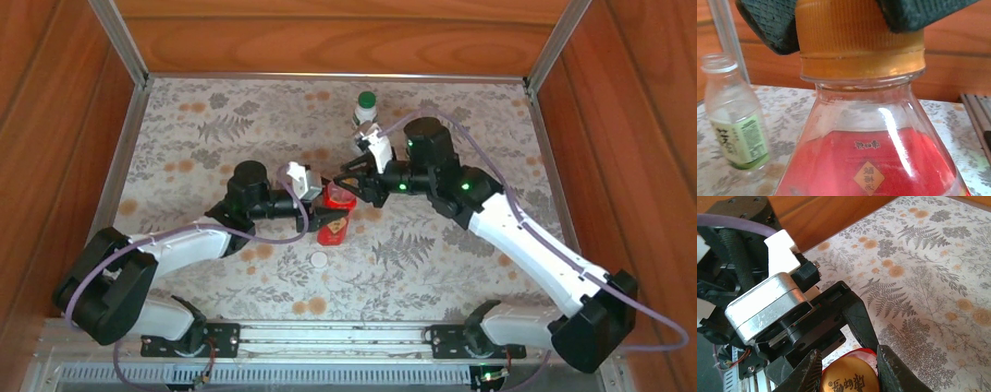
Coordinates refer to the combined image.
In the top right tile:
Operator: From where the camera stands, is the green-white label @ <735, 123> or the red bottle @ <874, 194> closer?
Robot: the red bottle
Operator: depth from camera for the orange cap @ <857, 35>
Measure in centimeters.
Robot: 5.9 centimeters
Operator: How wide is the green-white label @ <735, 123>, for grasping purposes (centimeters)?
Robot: 6.2 centimeters
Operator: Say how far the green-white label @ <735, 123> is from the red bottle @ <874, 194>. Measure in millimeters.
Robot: 304 millimeters
